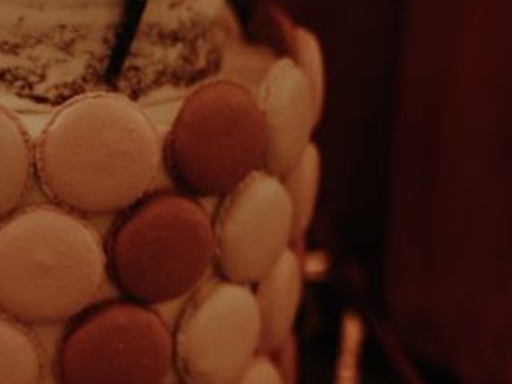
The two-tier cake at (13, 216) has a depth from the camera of 846 mm.
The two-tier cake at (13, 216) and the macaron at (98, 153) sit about 36 mm from each other.
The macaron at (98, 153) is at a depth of 835 mm.
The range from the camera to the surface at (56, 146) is 833 mm.
